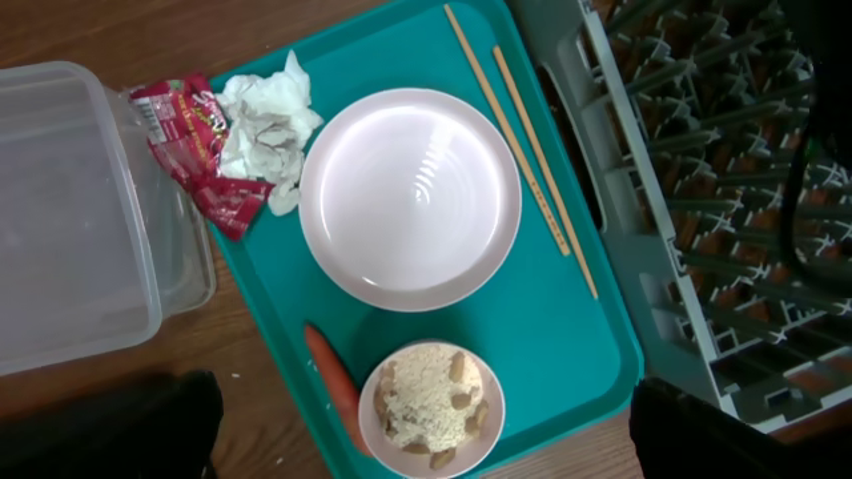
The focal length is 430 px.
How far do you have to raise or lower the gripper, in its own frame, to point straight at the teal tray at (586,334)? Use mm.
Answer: down: 183 millimetres
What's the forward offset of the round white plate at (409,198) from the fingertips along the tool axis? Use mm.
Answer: 285 millimetres
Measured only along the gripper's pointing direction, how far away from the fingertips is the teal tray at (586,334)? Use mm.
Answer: 252 millimetres
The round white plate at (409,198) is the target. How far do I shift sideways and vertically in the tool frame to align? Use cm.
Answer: left: 1.5 centimetres, down: 6.2 centimetres
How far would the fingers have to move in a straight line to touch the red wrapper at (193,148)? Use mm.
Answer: 328 millimetres
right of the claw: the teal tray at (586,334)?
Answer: yes
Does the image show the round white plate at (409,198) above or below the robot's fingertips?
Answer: above
